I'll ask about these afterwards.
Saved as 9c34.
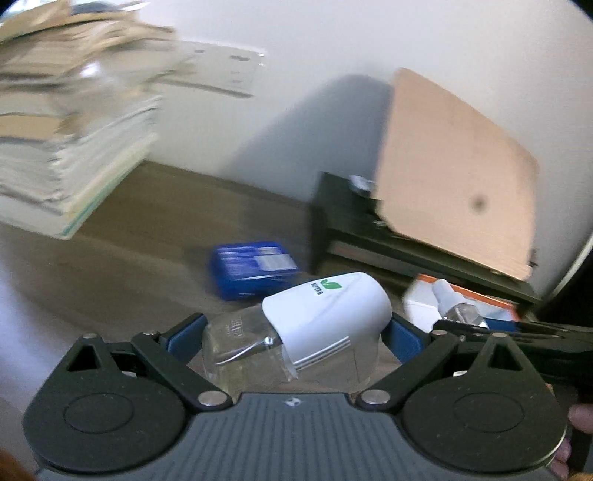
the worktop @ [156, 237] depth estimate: 13 in.
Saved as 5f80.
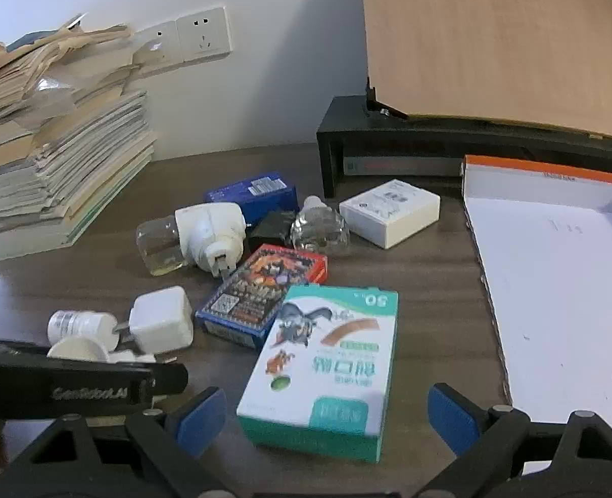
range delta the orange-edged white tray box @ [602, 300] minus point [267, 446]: 2 in.
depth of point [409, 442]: 7 in.
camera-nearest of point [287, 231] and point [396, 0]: Point [287, 231].
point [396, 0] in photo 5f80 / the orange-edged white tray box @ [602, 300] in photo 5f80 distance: 16 in.
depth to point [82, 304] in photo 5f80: 12 in.
